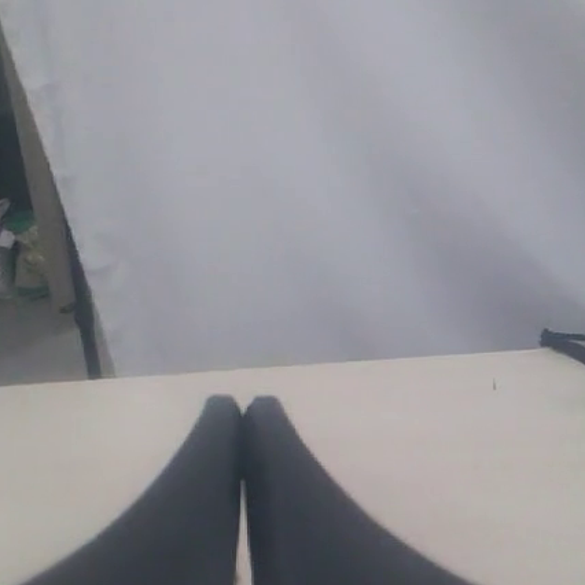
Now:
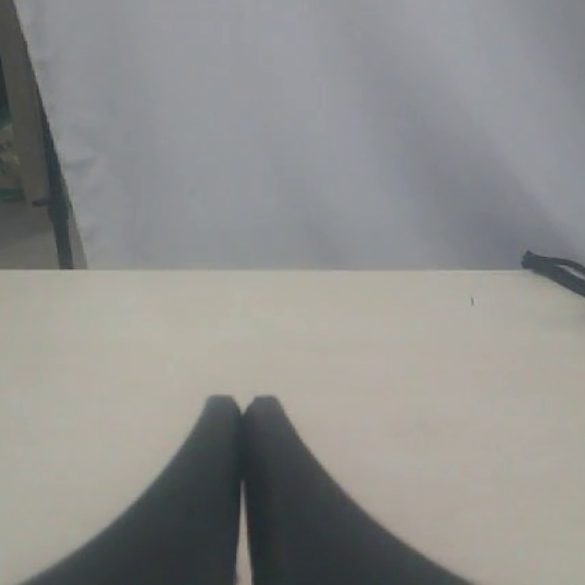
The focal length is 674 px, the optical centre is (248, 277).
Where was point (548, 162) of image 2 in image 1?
[555, 240]
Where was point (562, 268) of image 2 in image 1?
[579, 344]
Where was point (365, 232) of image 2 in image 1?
[382, 318]
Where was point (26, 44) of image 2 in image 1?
[49, 164]
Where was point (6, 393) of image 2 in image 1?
[39, 509]
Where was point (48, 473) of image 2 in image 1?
out of view
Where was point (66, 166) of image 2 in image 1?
[90, 273]
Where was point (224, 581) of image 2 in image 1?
on the gripper
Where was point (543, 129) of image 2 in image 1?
[545, 210]
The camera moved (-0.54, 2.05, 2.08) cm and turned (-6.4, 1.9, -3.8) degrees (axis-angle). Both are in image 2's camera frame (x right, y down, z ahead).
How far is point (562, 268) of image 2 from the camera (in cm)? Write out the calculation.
Same point in image 1: (579, 344)
Lens distortion: small
Without the rotation = (579, 344) rotated by (6.4, -1.9, 3.8) degrees = (547, 289)
Parallax in y = 289 − 268 = 21 px
Pixels from centre = 289 − 277 = 12 px
Depth = (focal length × move down − pixels from centre × move ahead) / parallax = (674 × 2.05 − 12 × 2.08) / 21 = (1381.7 − 24.96) / 21 = 1356.74 / 21 = 64.6 cm
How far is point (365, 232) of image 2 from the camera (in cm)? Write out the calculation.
Same point in image 1: (382, 318)
Lens distortion: small
Without the rotation = (382, 318) rotated by (6.4, -1.9, 3.8) degrees = (358, 251)
Parallax in y = 251 − 232 = 19 px
Pixels from centre = 251 − 277 = -26 px
Depth = (focal length × move down − pixels from centre × move ahead) / parallax = (674 × 2.05 − (-26) × 2.08) / 19 = (1381.7 − (-54.08)) / 19 = 1435.78 / 19 = 75.6 cm
